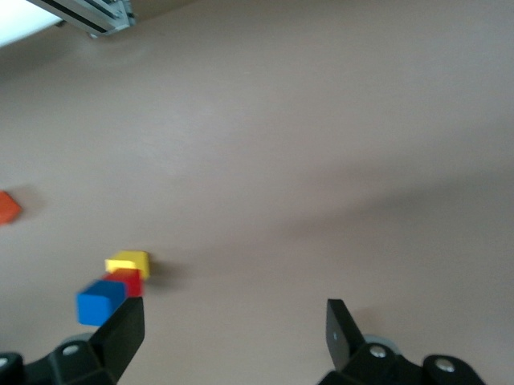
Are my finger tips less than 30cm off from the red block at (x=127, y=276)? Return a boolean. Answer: false
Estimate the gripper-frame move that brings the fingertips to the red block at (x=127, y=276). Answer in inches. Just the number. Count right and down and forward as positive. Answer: [-8.1, 4.6, 13.4]
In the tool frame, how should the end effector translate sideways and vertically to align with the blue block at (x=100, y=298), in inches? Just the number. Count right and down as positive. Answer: [-8.6, 5.0]
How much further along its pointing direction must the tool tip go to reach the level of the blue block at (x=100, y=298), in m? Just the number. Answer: 0.275
